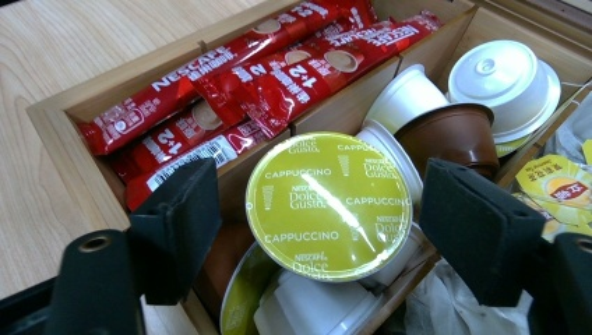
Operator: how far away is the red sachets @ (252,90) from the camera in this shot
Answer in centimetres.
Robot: 12.4 centimetres
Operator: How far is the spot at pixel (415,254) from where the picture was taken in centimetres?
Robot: 10.8 centimetres
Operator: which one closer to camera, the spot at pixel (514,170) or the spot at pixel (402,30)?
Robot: The spot at pixel (514,170)
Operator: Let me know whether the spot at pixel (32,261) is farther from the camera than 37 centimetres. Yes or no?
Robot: No
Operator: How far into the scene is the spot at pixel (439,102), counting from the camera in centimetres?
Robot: 15.2 centimetres
